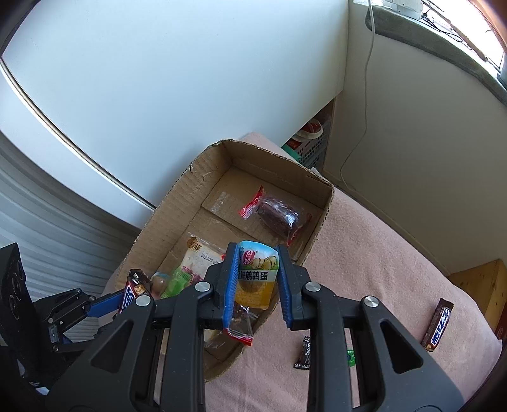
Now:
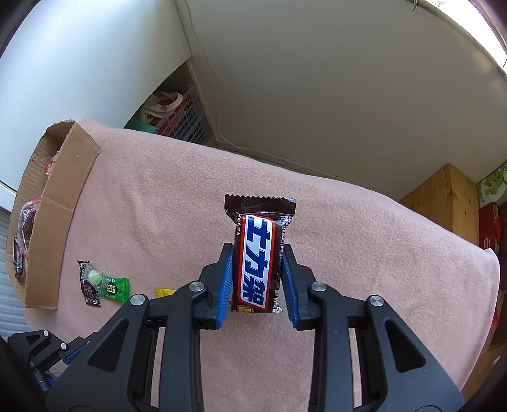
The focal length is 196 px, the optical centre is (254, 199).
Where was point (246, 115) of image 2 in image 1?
[370, 166]
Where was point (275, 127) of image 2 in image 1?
[390, 186]
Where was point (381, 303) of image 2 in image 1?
on the gripper
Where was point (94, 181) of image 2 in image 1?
[326, 253]
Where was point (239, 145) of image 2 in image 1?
[345, 183]
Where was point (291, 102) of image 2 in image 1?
[416, 174]
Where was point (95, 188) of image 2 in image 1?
[328, 261]
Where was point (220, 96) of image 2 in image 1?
[355, 139]
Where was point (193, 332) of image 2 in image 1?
on the gripper
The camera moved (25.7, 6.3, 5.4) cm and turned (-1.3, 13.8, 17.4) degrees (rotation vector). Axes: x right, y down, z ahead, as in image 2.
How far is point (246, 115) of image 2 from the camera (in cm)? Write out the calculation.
Same point in image 1: (370, 166)
Lens distortion: too large to triangulate
Depth ≈ 69.1 cm
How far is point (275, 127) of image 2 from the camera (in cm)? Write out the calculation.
Same point in image 1: (390, 186)
Lens distortion: too large to triangulate
Depth ≈ 69.3 cm
